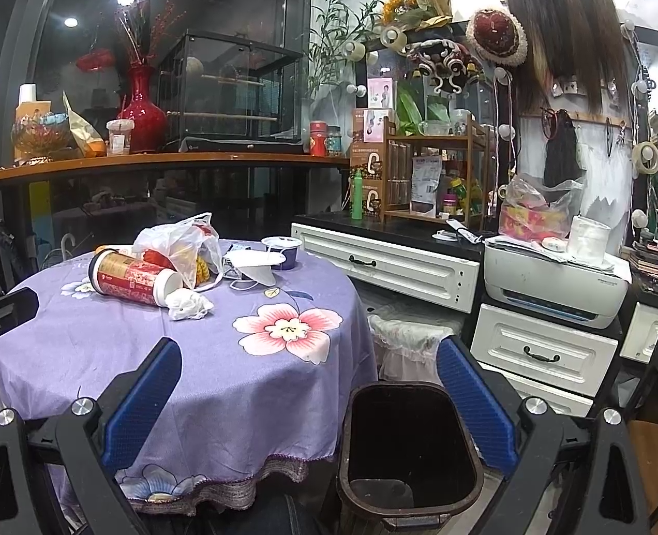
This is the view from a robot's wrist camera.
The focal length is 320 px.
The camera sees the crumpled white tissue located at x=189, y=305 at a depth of 44 cm.
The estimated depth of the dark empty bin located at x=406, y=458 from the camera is 61 cm.
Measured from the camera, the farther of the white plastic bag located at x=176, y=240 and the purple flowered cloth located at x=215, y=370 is the white plastic bag.
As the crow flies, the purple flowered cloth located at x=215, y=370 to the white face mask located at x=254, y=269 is 26 cm.
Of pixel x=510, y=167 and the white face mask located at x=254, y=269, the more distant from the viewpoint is pixel x=510, y=167.
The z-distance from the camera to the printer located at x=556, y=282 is 61 cm.
